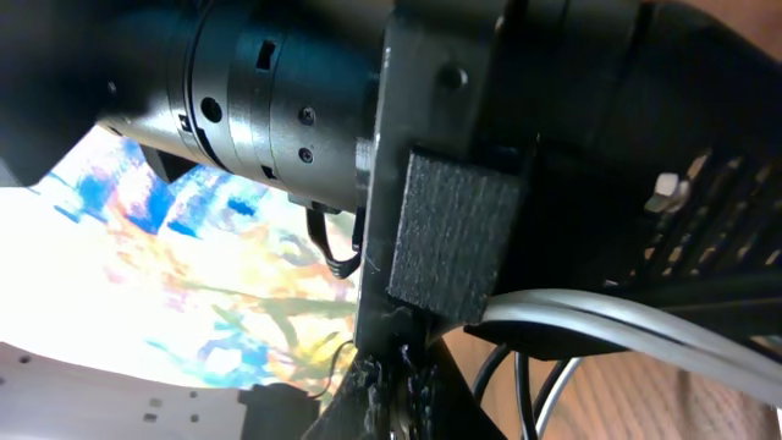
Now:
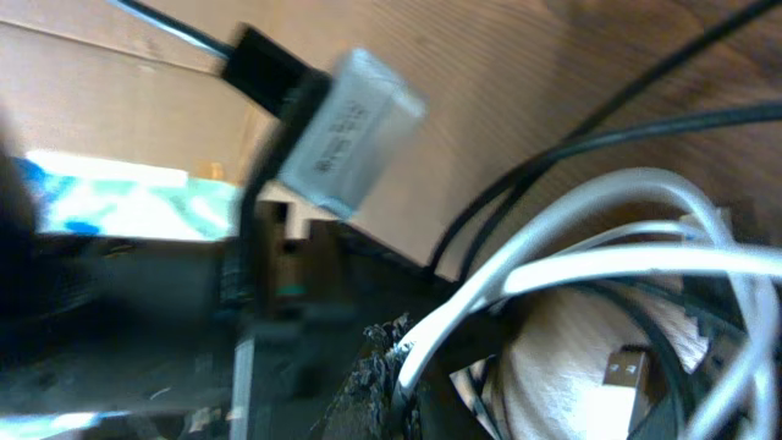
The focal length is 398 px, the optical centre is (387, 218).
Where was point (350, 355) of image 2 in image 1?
moved
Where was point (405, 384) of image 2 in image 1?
moved
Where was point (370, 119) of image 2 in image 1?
moved
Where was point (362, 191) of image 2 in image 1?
moved
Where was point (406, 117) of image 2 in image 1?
moved
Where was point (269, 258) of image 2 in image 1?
moved
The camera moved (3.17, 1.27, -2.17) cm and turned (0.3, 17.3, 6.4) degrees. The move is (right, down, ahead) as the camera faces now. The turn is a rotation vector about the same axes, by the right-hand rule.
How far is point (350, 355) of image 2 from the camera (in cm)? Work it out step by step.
Same point in image 1: it moved, so can't triangulate
Depth by eye ≈ 10.8 cm
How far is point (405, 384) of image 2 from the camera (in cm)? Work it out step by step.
Same point in image 1: it moved, so can't triangulate
Depth by eye ≈ 7.1 cm
